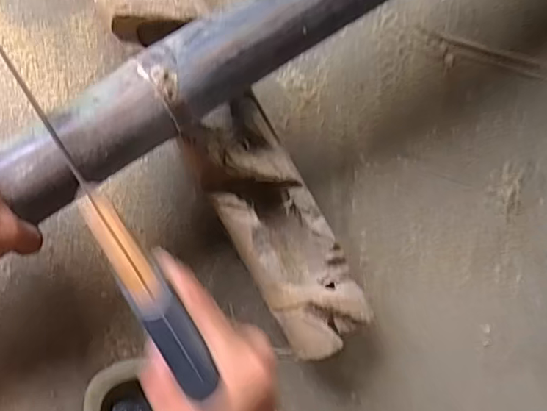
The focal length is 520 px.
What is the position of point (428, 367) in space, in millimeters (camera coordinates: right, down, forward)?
(152, 167, 580)

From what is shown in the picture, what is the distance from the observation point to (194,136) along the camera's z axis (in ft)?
1.40

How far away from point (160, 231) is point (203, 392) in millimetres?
207

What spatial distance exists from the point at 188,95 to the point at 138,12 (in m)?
0.10

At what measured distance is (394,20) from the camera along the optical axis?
0.56 meters

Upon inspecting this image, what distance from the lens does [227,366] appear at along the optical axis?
0.30 meters

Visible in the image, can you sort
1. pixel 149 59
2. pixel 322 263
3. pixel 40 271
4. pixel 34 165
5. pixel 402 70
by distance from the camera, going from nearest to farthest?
pixel 34 165
pixel 149 59
pixel 40 271
pixel 322 263
pixel 402 70

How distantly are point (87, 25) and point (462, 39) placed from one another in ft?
1.25

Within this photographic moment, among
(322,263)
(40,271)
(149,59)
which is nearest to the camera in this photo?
(149,59)

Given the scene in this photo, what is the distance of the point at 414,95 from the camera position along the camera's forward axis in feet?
1.85

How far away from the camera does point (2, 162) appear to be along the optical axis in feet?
1.07

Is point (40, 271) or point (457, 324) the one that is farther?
point (457, 324)

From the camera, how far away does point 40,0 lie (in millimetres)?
432

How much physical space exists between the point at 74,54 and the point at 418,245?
38.8cm

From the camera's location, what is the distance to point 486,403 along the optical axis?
1.989 ft

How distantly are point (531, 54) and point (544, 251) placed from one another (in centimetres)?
20.8

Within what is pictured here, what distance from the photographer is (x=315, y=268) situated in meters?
0.50

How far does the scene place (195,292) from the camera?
1.033 feet

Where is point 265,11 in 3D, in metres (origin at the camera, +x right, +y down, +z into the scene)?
(-0.009, -0.142, 0.384)

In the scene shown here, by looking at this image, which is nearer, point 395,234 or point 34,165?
point 34,165

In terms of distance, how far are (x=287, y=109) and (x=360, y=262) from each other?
16.9cm

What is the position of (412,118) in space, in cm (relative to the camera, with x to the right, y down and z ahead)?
(13.4, -8.8, 56.7)

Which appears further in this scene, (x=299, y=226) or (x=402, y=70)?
(x=402, y=70)
